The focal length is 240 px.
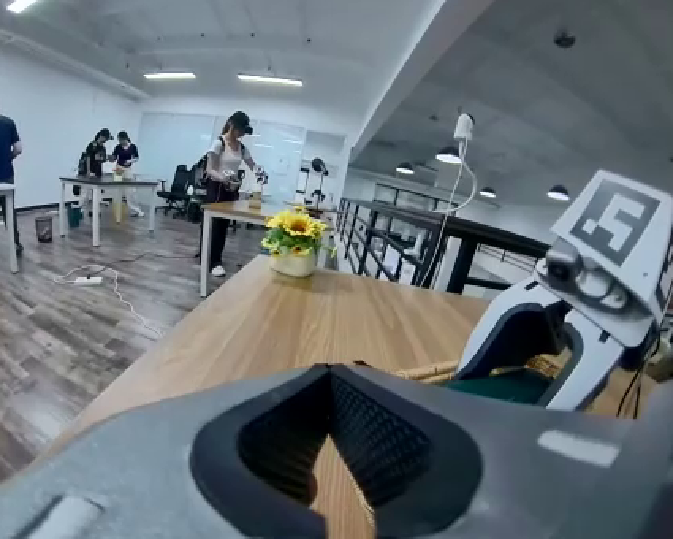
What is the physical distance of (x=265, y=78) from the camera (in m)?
3.48

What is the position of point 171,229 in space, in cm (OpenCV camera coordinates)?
(-281.2, -65.2, 356.3)

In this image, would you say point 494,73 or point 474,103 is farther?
point 474,103

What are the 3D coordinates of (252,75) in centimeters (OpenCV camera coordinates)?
(-153.5, -353.6, 343.9)

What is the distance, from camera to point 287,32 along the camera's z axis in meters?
2.87

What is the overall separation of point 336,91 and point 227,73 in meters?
2.41

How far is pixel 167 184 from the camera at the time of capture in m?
4.62

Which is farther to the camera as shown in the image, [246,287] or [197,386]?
[246,287]

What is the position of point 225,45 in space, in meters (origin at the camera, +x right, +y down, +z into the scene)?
(-2.099, -4.211, 3.163)

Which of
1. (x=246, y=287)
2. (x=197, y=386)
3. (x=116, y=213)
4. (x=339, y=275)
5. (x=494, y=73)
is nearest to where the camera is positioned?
(x=197, y=386)

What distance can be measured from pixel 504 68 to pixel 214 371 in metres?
4.61

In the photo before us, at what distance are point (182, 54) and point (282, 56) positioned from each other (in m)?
2.22

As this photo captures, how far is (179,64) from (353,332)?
647.8 centimetres

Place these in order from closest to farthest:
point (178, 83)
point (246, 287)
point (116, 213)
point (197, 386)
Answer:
1. point (197, 386)
2. point (246, 287)
3. point (116, 213)
4. point (178, 83)

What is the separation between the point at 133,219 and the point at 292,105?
13.052 ft

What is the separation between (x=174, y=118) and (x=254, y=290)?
6256 millimetres

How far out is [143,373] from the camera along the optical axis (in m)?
0.23

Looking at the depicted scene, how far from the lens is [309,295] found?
1.846ft

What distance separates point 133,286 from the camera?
168.7cm

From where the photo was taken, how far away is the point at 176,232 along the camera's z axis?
3.43 meters

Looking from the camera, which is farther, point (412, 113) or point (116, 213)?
point (412, 113)

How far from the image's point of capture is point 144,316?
54.91 inches

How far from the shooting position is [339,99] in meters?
4.37
